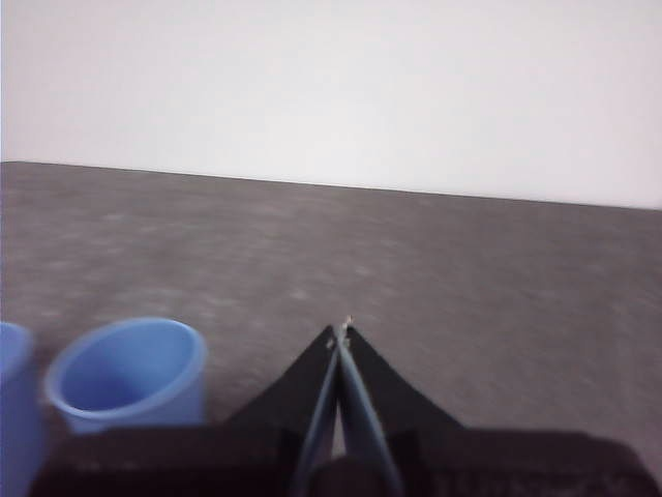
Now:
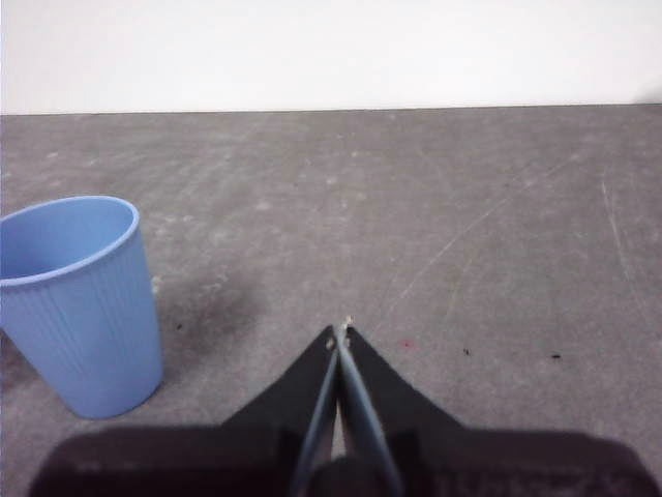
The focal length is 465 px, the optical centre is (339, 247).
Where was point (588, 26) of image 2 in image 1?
[620, 135]
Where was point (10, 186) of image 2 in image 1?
[76, 249]
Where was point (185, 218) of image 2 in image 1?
[229, 303]
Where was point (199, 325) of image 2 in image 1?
hidden
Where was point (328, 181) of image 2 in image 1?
[361, 272]
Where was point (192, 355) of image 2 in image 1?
hidden
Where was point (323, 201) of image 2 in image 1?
[354, 295]
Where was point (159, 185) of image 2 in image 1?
[208, 262]
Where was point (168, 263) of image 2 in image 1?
[211, 351]
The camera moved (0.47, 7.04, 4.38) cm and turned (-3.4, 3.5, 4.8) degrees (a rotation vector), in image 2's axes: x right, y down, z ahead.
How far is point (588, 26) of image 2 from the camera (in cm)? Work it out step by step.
Same point in image 1: (620, 135)
Lens distortion: small
Without the rotation = (620, 135) rotated by (3.4, -3.5, -4.8) degrees = (576, 88)
Shift in y = 88 - 26 = 62 px
Pixels from centre = 88 - 247 = -159 px
Depth = (focal length × move down - pixels from centre × move ahead) / shift = (465 × 7.04 - (-159) × 4.38) / 62 = (3273.6 - (-696.42)) / 62 = 3970.02 / 62 = 64.0 cm
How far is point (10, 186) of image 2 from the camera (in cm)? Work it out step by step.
Same point in image 1: (76, 249)
Lens distortion: small
Without the rotation = (76, 249) rotated by (3.4, -3.5, -4.8) degrees = (37, 245)
Shift in y = 245 - 186 = 59 px
Pixels from centre = 245 - 247 = -2 px
Depth = (focal length × move down - pixels from centre × move ahead) / shift = (465 × 7.04 - (-2) × 4.38) / 59 = (3273.6 - (-8.76)) / 59 = 3282.36 / 59 = 55.6 cm
